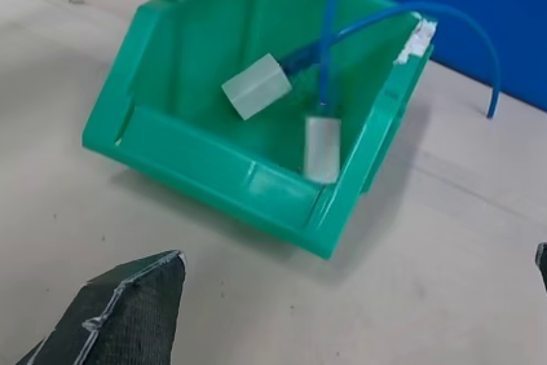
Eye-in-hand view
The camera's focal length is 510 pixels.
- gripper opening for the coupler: 0.021 meters.
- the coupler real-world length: 0.031 meters.
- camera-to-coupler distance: 0.258 meters.
